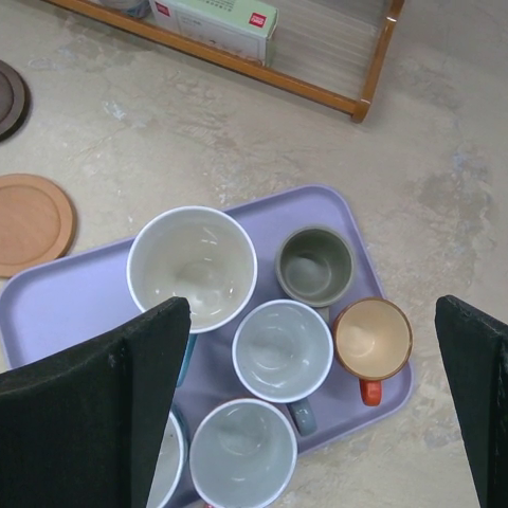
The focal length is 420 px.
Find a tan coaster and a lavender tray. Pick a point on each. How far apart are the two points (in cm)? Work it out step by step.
Tan coaster: pixel (22, 217), depth ≈ 34.7 cm
Lavender tray: pixel (61, 302), depth ≈ 34.2 cm
Offset across the image ≈ 8.0 cm
Depth offset = 34.7 - 34.2 = 0.5 cm
Straight-line distance = √(offset across the image² + depth offset²) = √(8.0² + 0.5²) = 8.0 cm
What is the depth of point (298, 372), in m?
0.321
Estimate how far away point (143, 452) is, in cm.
11.0
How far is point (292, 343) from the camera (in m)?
0.344
